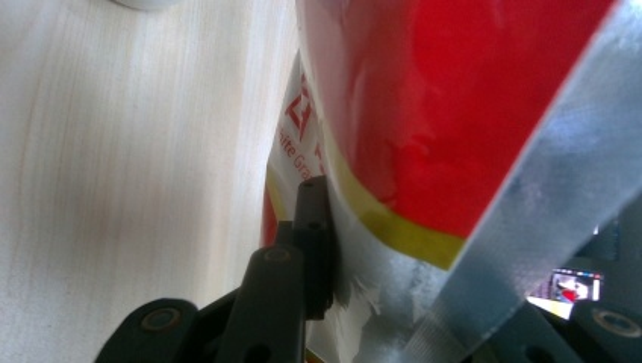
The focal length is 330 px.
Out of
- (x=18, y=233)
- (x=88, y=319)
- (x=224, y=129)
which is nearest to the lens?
(x=18, y=233)

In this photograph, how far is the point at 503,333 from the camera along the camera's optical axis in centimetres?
5.5

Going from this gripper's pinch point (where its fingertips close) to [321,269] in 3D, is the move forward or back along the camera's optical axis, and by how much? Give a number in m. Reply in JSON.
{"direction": "back", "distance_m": 0.036}

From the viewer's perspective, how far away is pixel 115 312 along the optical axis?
16.8 cm

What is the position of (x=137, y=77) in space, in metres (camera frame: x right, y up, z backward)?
(-0.097, 0.055, -0.173)

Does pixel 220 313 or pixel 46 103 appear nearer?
pixel 220 313

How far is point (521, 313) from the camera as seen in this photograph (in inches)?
2.29

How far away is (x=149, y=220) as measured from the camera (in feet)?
0.595

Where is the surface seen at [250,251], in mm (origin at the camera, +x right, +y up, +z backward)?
(-54, -54, -253)

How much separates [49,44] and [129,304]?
5.11 inches

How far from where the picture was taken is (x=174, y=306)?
0.061m

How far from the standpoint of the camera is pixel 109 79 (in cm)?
16.1

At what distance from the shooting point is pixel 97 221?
159 millimetres

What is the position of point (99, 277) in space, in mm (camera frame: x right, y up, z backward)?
(-109, -47, -160)

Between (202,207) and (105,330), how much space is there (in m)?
0.082

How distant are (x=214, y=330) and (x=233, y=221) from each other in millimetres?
178

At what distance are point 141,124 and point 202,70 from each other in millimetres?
56

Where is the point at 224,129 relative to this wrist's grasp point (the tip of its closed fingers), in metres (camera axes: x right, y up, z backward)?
(-0.075, 0.042, -0.115)

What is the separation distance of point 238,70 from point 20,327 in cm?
18.4

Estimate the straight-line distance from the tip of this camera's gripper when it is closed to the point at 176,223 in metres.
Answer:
0.128

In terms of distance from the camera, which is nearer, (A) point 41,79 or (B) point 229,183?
(A) point 41,79

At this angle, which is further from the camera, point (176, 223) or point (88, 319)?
point (176, 223)

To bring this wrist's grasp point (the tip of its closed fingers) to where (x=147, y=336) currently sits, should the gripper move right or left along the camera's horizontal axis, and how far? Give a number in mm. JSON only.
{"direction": "left", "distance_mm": 38}

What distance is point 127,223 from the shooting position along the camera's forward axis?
0.172 meters

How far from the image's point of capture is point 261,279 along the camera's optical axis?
2.58 inches

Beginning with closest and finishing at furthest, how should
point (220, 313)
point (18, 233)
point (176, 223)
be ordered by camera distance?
point (220, 313) < point (18, 233) < point (176, 223)

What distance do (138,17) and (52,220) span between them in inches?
4.32
